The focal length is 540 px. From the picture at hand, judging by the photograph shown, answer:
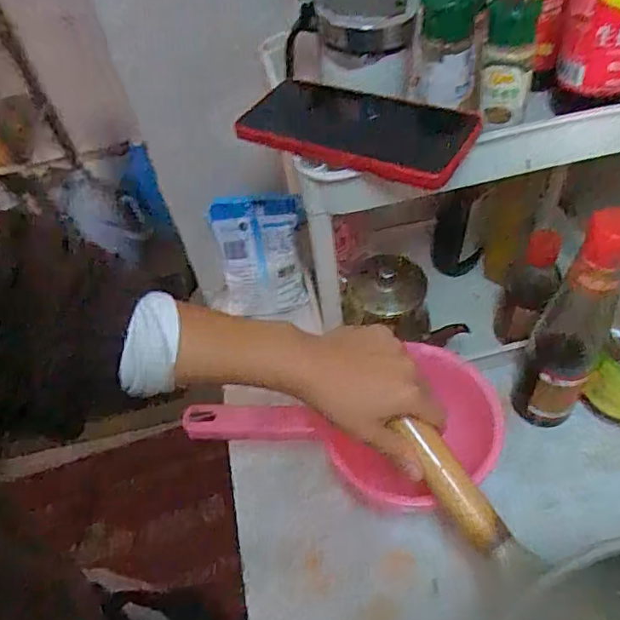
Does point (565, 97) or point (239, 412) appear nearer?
point (565, 97)

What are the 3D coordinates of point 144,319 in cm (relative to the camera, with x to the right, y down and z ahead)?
(-9.5, 0.6, 31.8)

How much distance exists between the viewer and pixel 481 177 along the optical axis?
382mm

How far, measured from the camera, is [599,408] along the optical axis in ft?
1.656

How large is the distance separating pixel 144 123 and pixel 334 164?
338mm

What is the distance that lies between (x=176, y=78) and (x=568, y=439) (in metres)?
0.526

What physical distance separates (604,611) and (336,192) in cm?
34.6

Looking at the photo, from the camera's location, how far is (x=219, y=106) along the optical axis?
1.802 ft

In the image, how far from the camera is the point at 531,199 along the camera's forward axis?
23.32 inches

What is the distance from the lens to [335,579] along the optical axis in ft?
1.630

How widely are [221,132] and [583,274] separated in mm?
395

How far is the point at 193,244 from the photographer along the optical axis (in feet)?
2.563

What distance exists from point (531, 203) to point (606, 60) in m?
0.225

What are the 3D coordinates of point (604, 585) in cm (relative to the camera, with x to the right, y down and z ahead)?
(20.8, 19.4, 36.5)

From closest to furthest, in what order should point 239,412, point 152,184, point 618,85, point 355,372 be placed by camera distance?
point 355,372 → point 618,85 → point 239,412 → point 152,184

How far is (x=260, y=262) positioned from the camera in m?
0.621

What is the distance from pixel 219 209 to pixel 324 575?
383 millimetres

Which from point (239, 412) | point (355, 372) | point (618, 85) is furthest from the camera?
point (239, 412)

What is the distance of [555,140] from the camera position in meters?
0.366

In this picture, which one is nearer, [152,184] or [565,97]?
[565,97]

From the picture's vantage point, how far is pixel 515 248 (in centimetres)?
64.2

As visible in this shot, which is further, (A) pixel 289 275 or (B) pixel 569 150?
(A) pixel 289 275

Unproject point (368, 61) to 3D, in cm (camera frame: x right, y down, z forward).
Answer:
(4.4, -18.7, 40.6)
